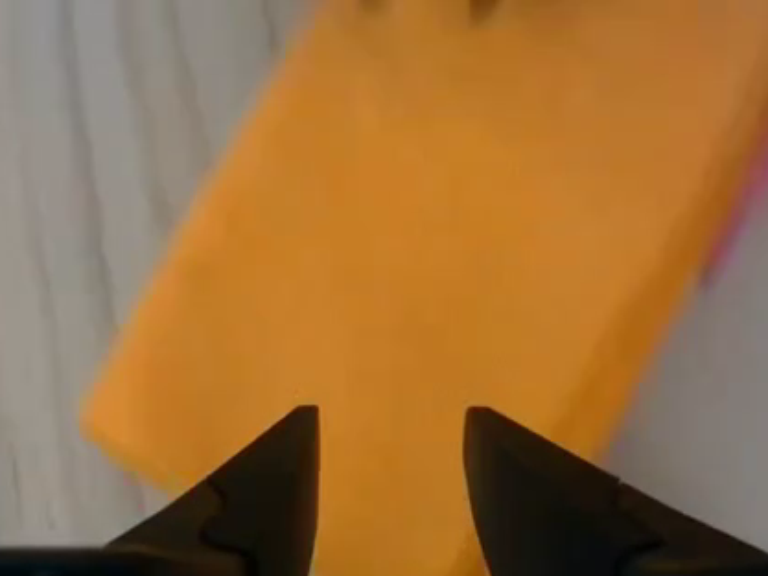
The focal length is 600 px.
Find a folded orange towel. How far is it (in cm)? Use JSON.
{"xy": [455, 240], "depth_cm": 18.0}
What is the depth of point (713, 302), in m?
0.168
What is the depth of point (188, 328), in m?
0.199
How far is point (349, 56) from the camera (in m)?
0.201
